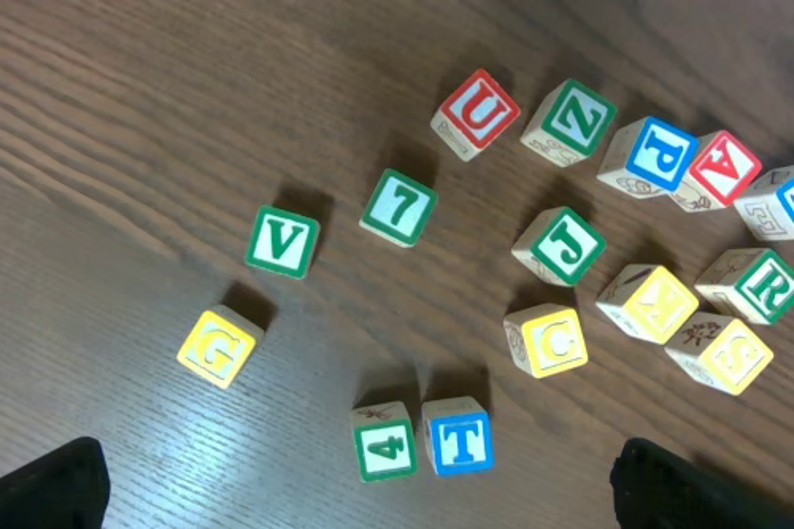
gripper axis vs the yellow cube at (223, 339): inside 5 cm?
No
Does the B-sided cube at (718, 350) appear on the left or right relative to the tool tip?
Right!
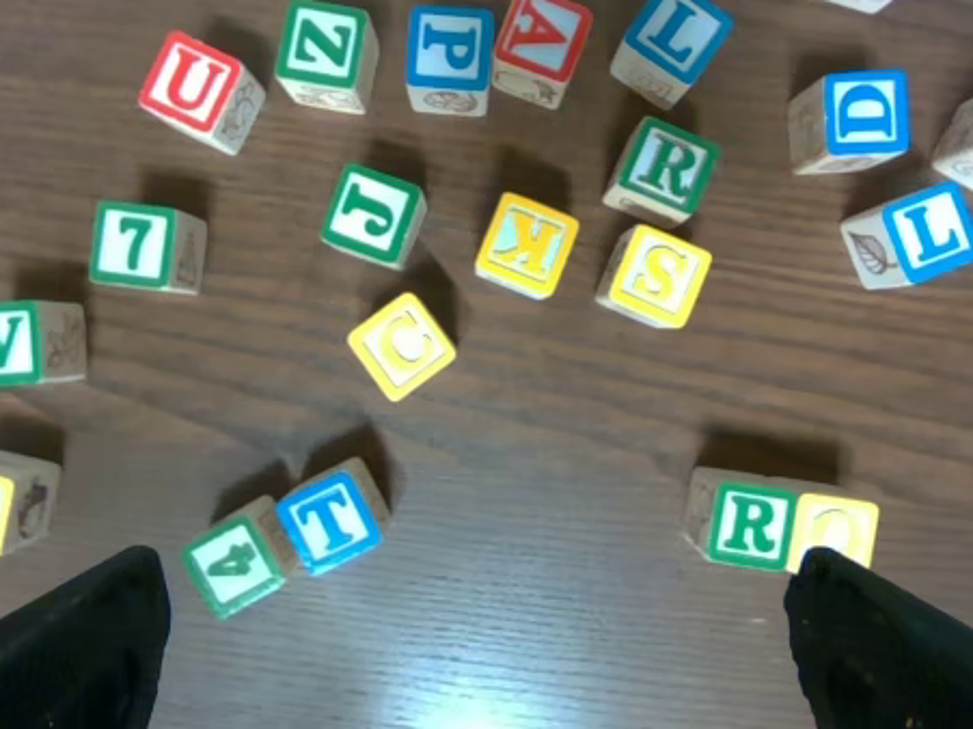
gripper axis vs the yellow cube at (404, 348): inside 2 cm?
No
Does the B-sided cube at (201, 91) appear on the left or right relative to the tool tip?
Left!
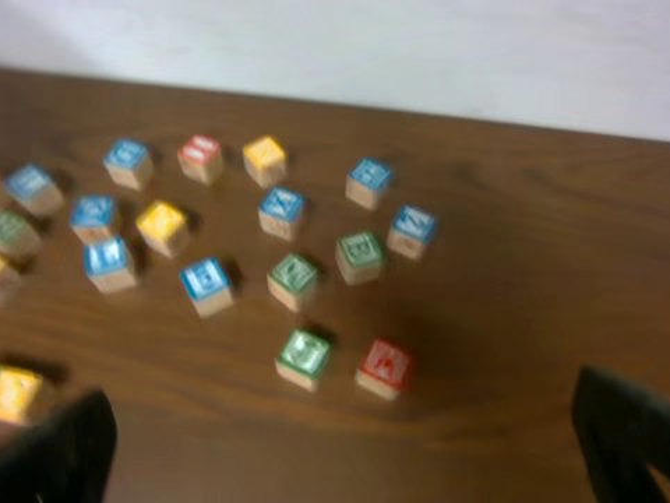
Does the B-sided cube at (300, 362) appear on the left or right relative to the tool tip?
Left!
